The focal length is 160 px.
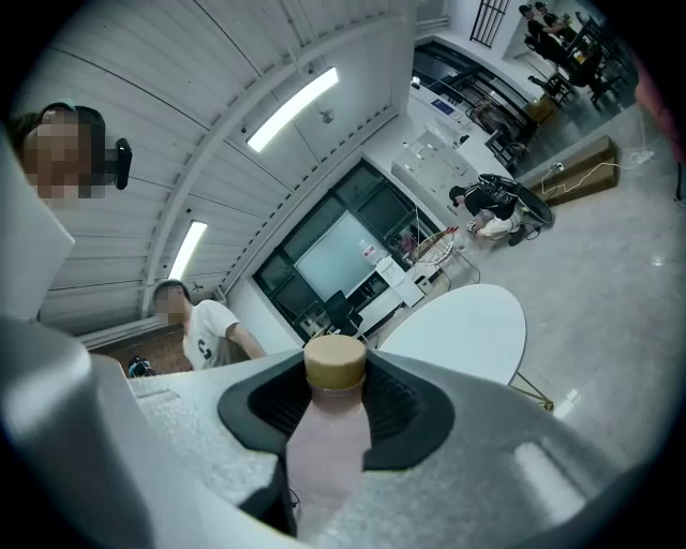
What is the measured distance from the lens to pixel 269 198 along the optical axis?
98.59 inches

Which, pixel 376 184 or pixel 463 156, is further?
pixel 376 184

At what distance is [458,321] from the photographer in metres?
0.406

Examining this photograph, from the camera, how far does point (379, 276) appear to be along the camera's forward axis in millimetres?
3011

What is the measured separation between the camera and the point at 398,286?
2.336m

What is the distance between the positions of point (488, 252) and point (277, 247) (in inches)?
146.85

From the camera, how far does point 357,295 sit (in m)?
3.123

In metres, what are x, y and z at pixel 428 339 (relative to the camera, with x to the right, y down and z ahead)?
(0.290, 0.225, 0.467)

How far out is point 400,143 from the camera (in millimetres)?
2386

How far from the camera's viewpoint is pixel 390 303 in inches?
105.79

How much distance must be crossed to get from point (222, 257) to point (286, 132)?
2.413 m

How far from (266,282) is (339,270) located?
1763 millimetres

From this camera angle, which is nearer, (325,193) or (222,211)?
(222,211)

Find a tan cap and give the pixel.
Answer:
[334, 362]

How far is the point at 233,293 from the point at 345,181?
352.2 cm

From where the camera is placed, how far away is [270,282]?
11.655 ft

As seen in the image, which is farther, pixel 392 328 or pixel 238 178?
pixel 392 328

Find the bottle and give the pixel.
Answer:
(328,440)

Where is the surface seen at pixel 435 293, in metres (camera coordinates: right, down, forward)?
(1.355, 0.319, 2.067)
